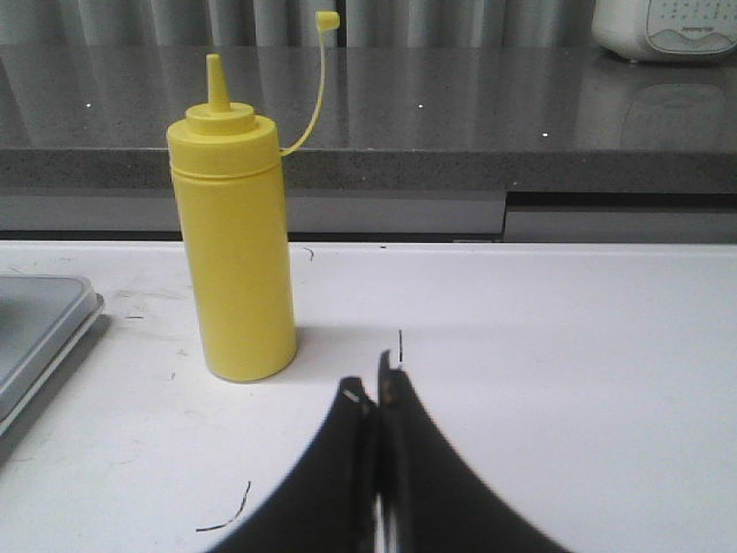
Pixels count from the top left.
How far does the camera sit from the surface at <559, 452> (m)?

The depth is 0.322 m.

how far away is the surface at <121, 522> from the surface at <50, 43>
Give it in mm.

Roughly 1084 mm.

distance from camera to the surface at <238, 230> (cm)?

It's 32.0 cm away.

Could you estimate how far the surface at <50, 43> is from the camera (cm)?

108.9 cm from the camera.

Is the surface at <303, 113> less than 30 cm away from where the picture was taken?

no

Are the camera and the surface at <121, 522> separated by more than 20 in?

no

